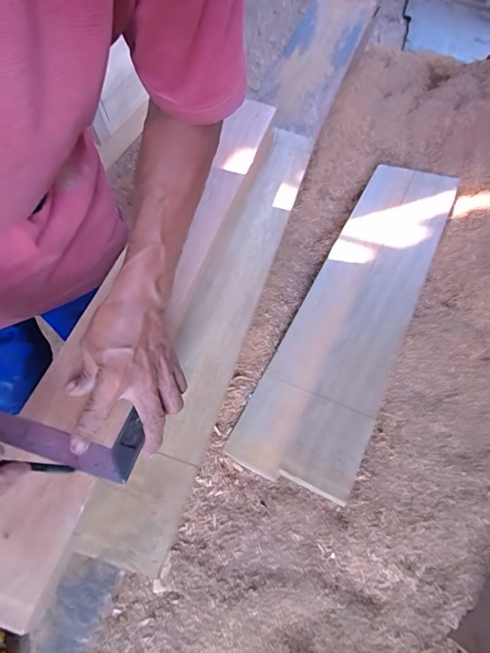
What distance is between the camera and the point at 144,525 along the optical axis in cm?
42.3

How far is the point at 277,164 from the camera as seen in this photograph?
2.467 feet

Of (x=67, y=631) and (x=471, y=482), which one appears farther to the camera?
(x=471, y=482)

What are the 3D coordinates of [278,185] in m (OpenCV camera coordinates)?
(0.063, -0.260, 0.724)

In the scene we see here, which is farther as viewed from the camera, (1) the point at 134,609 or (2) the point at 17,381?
(2) the point at 17,381

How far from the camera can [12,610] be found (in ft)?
1.054

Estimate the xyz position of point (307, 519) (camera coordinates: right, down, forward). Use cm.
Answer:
(9.5, 29.5, 59.8)

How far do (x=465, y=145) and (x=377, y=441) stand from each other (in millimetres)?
824

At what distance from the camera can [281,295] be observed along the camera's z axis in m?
0.816

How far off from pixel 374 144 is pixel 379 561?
39.96 inches

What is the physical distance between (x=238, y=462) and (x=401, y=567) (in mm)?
273

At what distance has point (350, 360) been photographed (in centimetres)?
70.1

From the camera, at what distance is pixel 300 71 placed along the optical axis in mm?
1000

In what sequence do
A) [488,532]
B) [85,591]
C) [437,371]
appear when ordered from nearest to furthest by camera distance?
[85,591]
[488,532]
[437,371]

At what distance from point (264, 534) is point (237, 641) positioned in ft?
0.431

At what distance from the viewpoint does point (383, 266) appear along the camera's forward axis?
808 millimetres

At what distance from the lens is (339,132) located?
1.072m

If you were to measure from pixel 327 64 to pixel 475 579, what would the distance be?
114.0 cm

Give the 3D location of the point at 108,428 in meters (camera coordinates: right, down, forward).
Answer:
(-0.140, 0.104, 0.399)

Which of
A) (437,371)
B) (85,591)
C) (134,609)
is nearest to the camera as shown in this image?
(85,591)

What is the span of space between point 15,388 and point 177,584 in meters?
0.400

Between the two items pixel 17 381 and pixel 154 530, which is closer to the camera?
pixel 154 530

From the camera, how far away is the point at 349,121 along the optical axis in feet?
3.597
